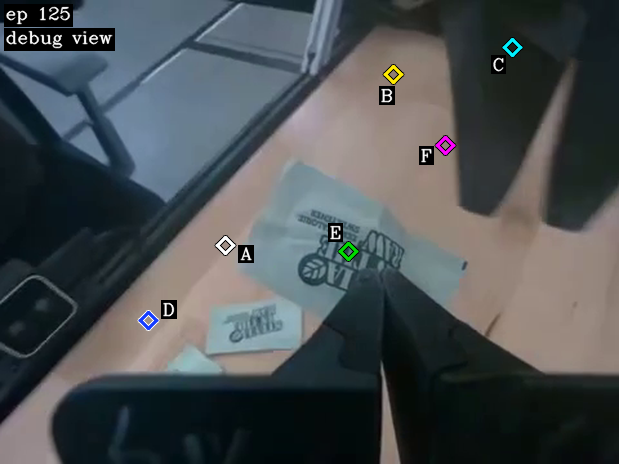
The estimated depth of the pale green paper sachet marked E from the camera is 4.4 in.
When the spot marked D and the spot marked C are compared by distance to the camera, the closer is the spot marked C.
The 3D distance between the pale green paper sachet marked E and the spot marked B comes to 13.6 in.
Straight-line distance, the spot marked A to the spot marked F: 7.6 in.
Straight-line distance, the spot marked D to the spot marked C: 10.5 in.
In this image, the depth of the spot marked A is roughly 12.5 in.
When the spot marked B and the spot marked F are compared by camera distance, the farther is the spot marked B.
